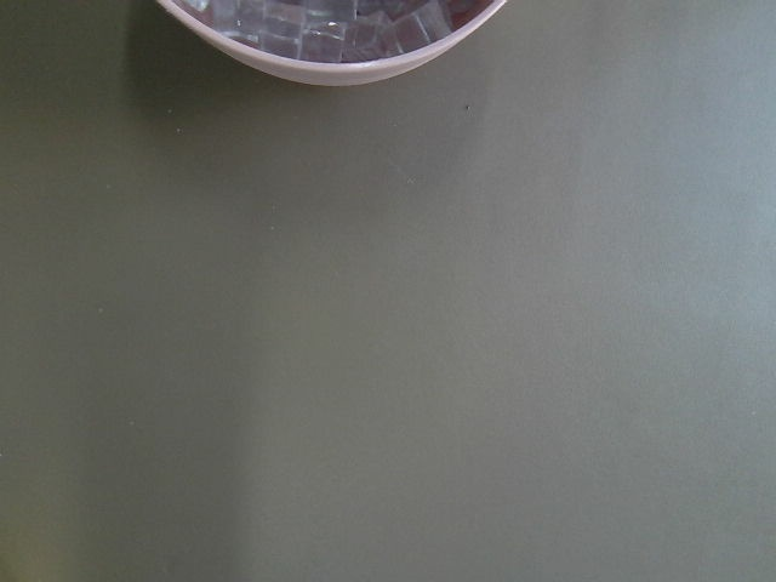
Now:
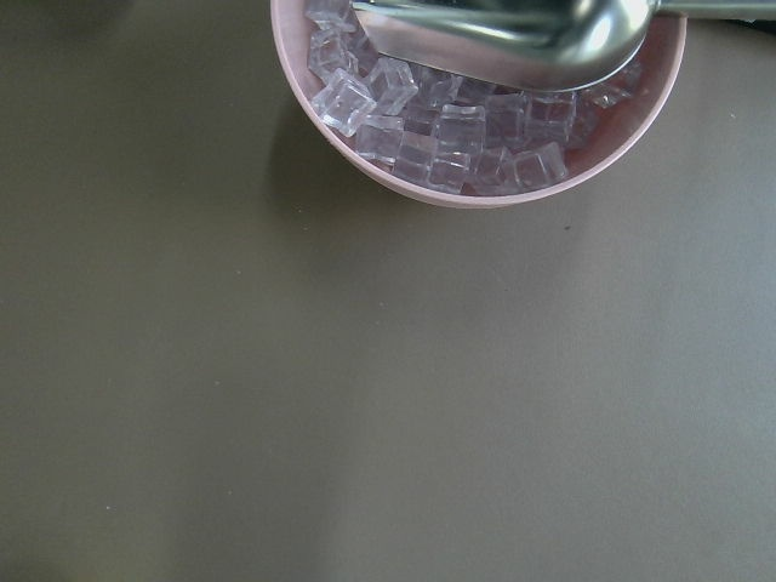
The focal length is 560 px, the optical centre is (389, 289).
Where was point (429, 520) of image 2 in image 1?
[348, 425]
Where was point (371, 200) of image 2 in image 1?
[249, 92]
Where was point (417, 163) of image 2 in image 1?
[284, 36]
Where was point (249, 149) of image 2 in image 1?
[100, 43]
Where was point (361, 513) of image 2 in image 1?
[277, 427]
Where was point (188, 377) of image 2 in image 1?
[67, 308]
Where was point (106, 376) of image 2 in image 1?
out of view
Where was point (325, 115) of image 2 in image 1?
out of view
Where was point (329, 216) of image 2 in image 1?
[203, 114]
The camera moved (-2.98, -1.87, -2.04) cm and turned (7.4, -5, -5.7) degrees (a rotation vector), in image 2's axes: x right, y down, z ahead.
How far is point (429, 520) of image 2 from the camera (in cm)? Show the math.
In image 1: (348, 425)
Lens distortion: small
Corrected for the turn = (348, 425) rotated by (-7.4, 5, 5.7) degrees = (379, 501)
Parallax in x = 379 - 429 = -50 px
Pixels from centre = 379 - 389 = -10 px
Depth = (focal length × move right - pixels from centre × move ahead) / parallax = (560 × (-2.98) - (-10) × (-2.04)) / (-50) = (-1668.8 - 20.4) / (-50) = -1689.2 / (-50) = 33.8 cm
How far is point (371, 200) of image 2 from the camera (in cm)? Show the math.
In image 1: (249, 92)
Lens distortion: small
Corrected for the turn = (249, 92) rotated by (-7.4, 5, 5.7) degrees = (320, 163)
Parallax in x = 320 - 371 = -51 px
Pixels from centre = 320 - 389 = -69 px
Depth = (focal length × move right - pixels from centre × move ahead) / parallax = (560 × (-2.98) - (-69) × (-2.04)) / (-51) = (-1668.8 - 140.76) / (-51) = -1809.56 / (-51) = 35.5 cm
